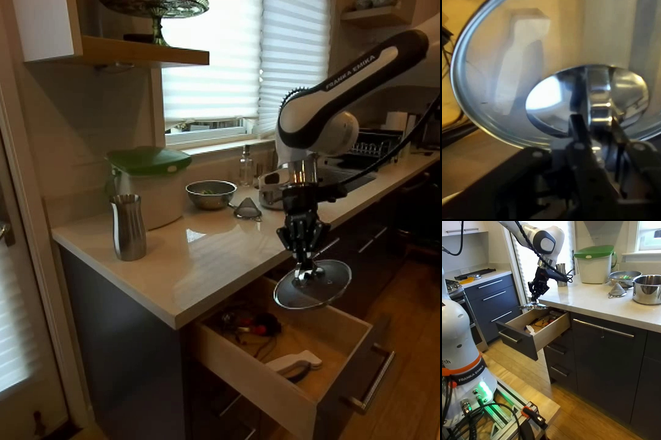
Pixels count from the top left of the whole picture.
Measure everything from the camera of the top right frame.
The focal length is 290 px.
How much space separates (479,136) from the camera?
0.392 metres

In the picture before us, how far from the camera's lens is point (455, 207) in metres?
0.089

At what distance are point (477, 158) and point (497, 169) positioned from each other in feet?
0.879

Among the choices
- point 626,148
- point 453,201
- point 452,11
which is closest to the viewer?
point 453,201

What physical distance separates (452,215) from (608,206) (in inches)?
1.80

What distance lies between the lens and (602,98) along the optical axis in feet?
0.519

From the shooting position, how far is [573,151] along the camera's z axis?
0.408 ft

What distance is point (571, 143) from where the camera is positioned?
0.133 metres

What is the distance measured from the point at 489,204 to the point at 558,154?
0.151 feet

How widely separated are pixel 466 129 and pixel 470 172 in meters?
0.059

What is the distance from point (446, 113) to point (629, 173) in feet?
0.959

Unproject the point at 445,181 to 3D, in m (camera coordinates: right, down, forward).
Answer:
(-0.125, 0.085, 0.339)

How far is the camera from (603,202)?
87 mm

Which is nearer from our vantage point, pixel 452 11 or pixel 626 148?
pixel 626 148

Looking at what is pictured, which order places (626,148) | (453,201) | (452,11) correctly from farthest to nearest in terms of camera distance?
1. (452,11)
2. (626,148)
3. (453,201)

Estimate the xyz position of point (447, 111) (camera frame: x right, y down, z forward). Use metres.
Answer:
(-0.131, 0.002, 0.360)

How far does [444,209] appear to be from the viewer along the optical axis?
8.8cm

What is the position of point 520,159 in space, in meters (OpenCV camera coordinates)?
(-0.012, 0.020, 0.116)

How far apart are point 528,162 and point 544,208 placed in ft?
0.079

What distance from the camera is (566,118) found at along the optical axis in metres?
0.186

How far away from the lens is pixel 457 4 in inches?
11.80

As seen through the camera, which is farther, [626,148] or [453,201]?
[626,148]

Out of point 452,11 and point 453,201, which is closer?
point 453,201
